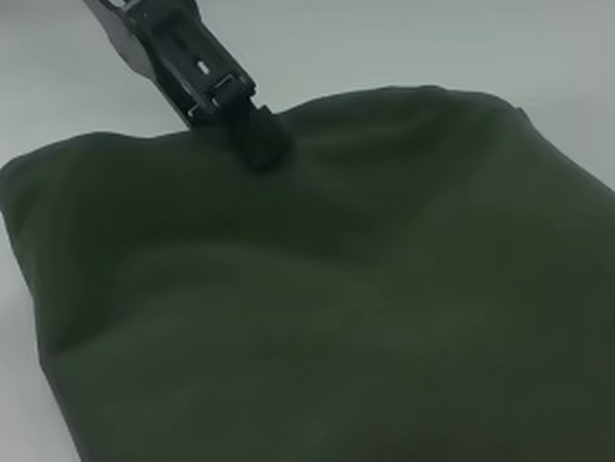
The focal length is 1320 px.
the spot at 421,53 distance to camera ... 66 centimeters.
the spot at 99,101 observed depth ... 63 centimeters.
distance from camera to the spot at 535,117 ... 58 centimeters.
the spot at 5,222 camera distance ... 52 centimeters.
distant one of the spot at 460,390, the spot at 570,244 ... The spot at 570,244.
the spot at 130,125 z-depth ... 61 centimeters.
